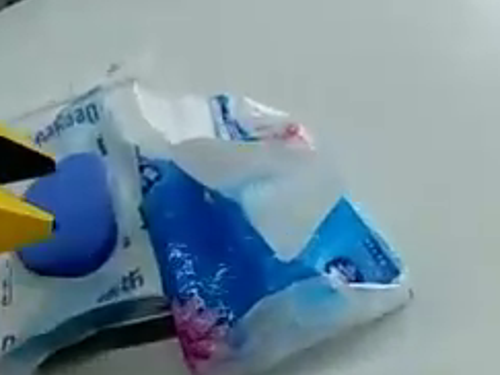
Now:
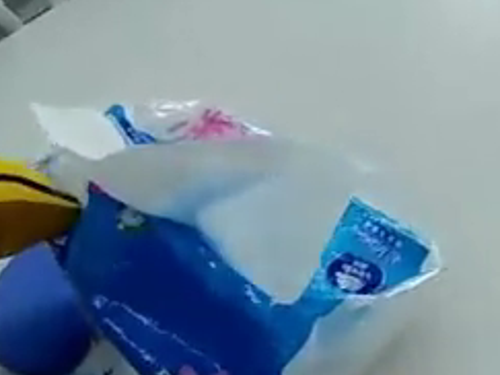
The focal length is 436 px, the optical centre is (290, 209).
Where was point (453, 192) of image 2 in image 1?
[468, 167]
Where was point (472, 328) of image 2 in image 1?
[472, 279]
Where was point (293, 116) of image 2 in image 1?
[332, 86]
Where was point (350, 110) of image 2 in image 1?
[385, 88]
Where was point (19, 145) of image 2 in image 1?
[62, 78]
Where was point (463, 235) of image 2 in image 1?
[473, 203]
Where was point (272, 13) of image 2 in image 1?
out of view
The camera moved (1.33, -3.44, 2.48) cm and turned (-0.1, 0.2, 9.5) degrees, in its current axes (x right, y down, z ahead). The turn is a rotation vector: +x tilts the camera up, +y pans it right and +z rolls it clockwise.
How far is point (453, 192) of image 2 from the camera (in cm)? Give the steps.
In image 1: (468, 167)
Lens distortion: too large to triangulate
Estimated depth ≈ 22.5 cm
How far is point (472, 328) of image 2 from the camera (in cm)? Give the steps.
In image 1: (472, 279)
Lens distortion: too large to triangulate
Estimated depth ≈ 17.9 cm
